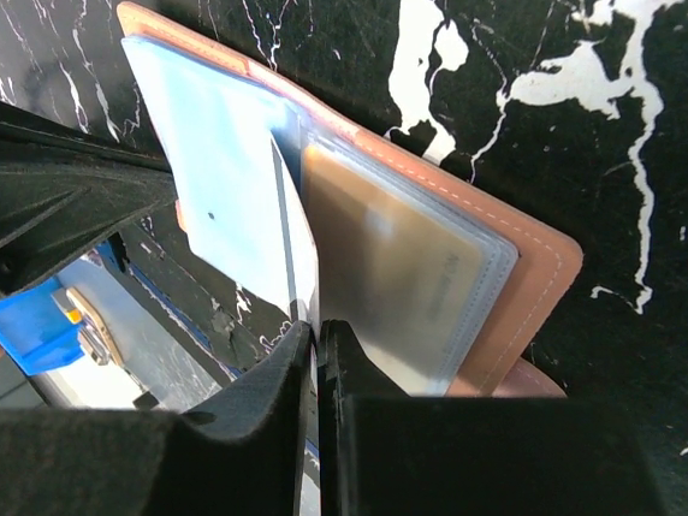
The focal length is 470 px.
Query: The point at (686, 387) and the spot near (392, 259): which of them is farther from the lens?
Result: the spot near (392, 259)
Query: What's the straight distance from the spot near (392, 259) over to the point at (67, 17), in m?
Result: 0.184 m
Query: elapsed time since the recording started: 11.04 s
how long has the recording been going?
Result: it's been going for 11.04 s.
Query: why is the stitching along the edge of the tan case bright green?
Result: the stitching isn't green, it's a pale, whitish colour.
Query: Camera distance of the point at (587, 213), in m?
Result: 0.091 m
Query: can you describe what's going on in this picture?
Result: a black gripper is working on an open tan case with clear plastic sleeves, with its fingertips at a pale flap inside. the case is lying on a black surface with white marble-like streaks. off to the lower left there's something bright blue and some other items in the background.
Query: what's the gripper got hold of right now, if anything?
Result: its black fingertips are at the edge of a thin, pale sheet or flap inside the tan case, and seem to be pinching it.
